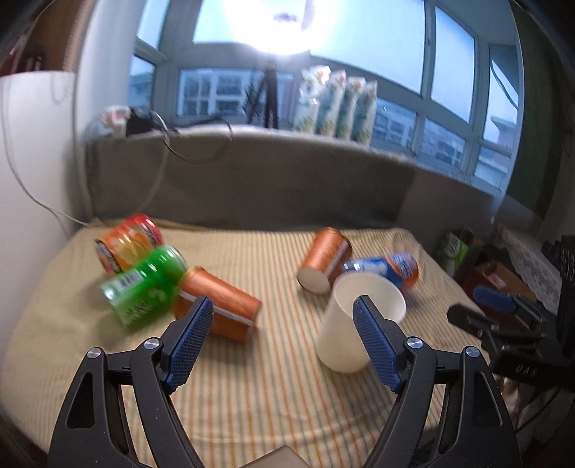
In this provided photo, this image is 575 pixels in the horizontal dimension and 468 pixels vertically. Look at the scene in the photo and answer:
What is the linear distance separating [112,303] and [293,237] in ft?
1.15

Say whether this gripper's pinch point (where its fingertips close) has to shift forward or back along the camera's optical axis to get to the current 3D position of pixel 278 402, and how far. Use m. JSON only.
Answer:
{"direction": "forward", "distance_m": 0.047}

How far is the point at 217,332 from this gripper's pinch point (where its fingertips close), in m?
0.13

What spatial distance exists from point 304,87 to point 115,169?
0.58 meters

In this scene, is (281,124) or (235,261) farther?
(281,124)

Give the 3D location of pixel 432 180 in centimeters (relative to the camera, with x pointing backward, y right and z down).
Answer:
(-54.4, 45.1, -17.8)

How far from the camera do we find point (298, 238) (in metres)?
0.46

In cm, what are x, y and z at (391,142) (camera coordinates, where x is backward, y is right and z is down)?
(-129.0, 74.1, -66.4)

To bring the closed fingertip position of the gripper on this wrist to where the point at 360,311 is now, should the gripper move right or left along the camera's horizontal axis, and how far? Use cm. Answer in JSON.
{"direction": "right", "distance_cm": 3.9}

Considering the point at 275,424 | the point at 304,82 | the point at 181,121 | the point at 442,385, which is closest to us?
the point at 275,424

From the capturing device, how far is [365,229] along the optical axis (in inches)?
22.97

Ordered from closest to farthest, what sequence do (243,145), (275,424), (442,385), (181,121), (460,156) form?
(275,424), (442,385), (243,145), (181,121), (460,156)

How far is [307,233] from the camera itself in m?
0.48

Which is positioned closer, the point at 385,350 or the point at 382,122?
the point at 385,350

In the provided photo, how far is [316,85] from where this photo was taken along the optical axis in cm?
52.5

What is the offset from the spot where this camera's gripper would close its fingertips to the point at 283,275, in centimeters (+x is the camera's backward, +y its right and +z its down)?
(-22.4, 0.0, 2.3)

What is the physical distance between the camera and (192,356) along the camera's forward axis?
0.08m

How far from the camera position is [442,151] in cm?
130.8

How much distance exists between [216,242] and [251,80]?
3.394 ft

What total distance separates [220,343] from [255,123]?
506 millimetres

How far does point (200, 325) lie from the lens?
0.09 m

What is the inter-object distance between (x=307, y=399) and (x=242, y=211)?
395 millimetres

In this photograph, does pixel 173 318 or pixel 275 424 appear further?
pixel 173 318

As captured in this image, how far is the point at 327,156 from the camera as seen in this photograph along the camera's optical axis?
46.4 centimetres

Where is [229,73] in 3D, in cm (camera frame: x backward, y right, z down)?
(-92.7, -29.5, -89.8)

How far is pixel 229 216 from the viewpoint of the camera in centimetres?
48.3

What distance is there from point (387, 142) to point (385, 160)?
40.39 inches
